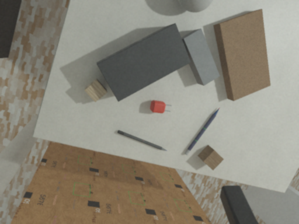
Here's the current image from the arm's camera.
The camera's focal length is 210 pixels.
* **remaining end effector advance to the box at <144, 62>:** 290 mm.
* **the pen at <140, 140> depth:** 450 mm.
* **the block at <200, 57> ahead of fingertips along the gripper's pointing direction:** 341 mm.
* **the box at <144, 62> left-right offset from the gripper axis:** Right by 15 mm.
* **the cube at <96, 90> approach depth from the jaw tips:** 282 mm.
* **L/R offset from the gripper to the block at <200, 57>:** Right by 124 mm.
